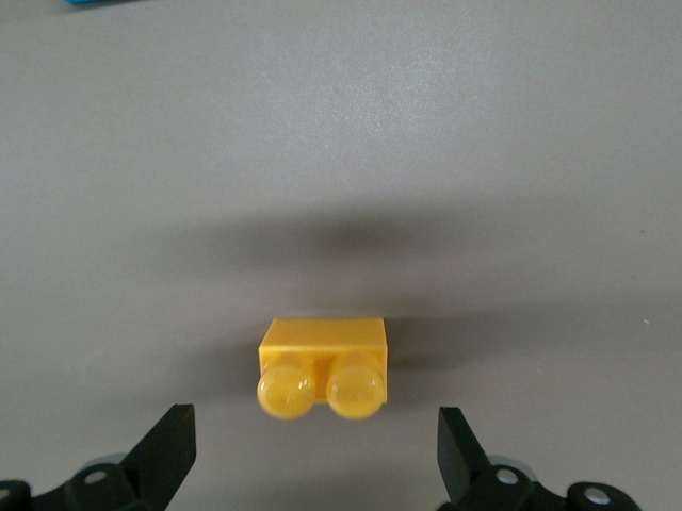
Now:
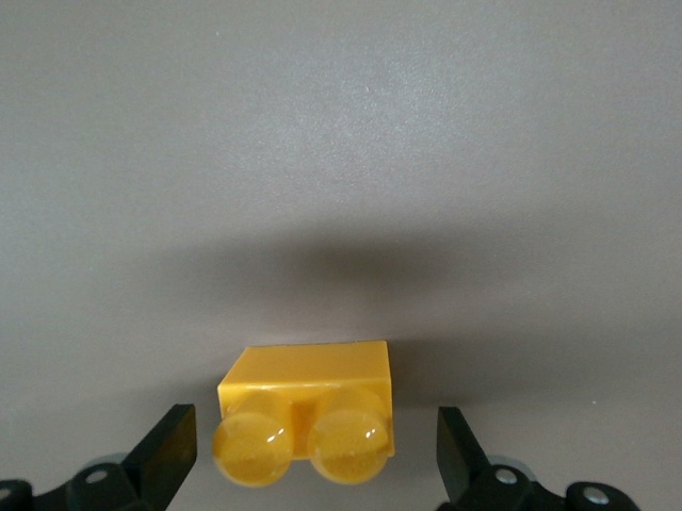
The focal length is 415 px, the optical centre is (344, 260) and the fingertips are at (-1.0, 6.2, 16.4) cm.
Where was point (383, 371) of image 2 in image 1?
[381, 340]
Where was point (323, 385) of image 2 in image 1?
[337, 349]
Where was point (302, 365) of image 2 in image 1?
[319, 333]
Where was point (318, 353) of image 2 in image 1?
[330, 325]
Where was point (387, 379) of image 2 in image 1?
[384, 347]
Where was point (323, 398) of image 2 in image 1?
[337, 357]
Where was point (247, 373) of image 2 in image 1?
[278, 338]
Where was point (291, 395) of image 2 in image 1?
[313, 354]
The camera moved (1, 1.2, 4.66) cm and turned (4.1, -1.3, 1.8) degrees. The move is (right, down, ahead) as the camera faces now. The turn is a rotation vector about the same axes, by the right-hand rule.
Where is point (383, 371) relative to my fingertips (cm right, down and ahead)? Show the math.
Same point in image 1: (381, 340)
Lens distortion: small, but the shift is too small to rely on once the turn is undone
Depth by eye ≈ 15.3 cm
Right of the camera = (x - centre x) · depth / focal length = (383 - 344) · 15.3 / 415 = 1.4 cm
Down from the camera = (y - centre y) · depth / focal length = (371 - 260) · 15.3 / 415 = 4.1 cm
Offset = (right, down, depth) - fingertips = (1.4, 4.1, 15.3) - (-1.0, 6.2, 16.4) = (2.4, -2.1, -1.1) cm
Between the fingers? no
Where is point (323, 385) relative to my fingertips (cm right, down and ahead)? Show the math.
Same point in image 1: (337, 349)
Lens distortion: small
Without the rotation = (337, 349) rotated by (-4.1, 1.3, -1.8) degrees = (350, 381)
Disparity in x = 350 - 323 = 27 px
Pixels from centre = 350 - 344 = 6 px
Depth = (focal length · move right - pixels from centre · move ahead) / disparity = (415 · 1 - 6 · 4.66) / 27 = (415 - 27.96) / 27 = 387.04 / 27 = 14.3 cm
Right of the camera = (x - centre x) · depth / focal length = (323 - 344) · 14.3 / 415 = -0.7 cm
Down from the camera = (y - centre y) · depth / focal length = (385 - 260) · 14.3 / 415 = 4.3 cm
Offset = (right, down, depth) - fingertips = (-0.7, 4.3, 14.3) - (-1.0, 6.2, 16.4) = (0.3, -1.9, -2.1) cm
Between the fingers? no
